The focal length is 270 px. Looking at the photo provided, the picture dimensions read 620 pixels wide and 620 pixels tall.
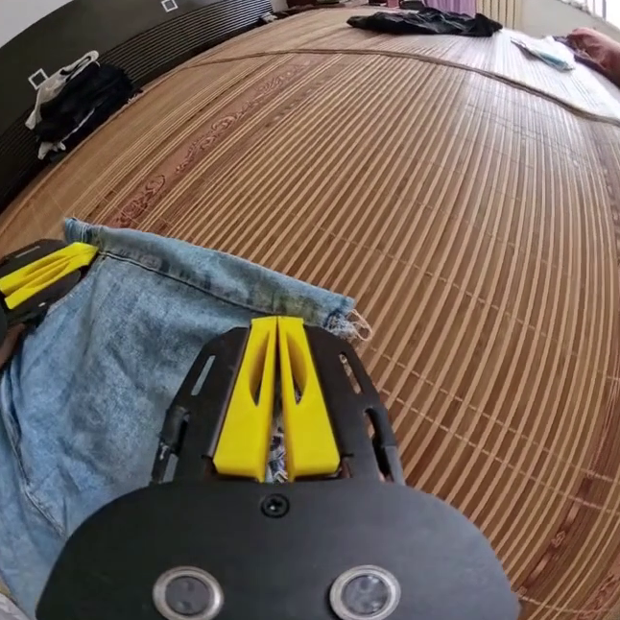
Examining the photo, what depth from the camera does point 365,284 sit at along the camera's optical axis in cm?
20.3

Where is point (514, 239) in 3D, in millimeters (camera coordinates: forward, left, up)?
(193, -181, 57)

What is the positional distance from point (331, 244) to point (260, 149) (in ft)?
0.616

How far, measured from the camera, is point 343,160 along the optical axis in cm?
26.5

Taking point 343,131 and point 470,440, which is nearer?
point 470,440

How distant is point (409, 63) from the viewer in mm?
356

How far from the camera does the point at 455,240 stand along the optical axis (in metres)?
0.203

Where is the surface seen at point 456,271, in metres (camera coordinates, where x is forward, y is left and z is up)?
(0.193, -0.115, 0.028)

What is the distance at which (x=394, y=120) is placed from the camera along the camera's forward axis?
0.927ft

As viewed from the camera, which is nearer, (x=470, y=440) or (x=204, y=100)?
(x=470, y=440)

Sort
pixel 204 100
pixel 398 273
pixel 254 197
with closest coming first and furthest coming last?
1. pixel 398 273
2. pixel 254 197
3. pixel 204 100

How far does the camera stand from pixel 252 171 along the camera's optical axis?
0.938 ft

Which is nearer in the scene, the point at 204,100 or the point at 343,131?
the point at 343,131

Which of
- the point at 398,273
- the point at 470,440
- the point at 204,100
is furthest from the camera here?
the point at 204,100

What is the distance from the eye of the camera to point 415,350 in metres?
0.177

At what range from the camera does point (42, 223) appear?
376mm

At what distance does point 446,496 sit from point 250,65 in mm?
831

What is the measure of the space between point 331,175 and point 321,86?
251mm

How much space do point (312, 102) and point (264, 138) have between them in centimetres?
11.1

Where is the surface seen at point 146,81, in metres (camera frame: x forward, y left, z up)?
(0.874, 0.801, 1.149)

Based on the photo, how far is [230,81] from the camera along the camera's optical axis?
455mm

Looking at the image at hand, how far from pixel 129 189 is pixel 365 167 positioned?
35.7 cm

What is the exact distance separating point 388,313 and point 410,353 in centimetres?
3.3
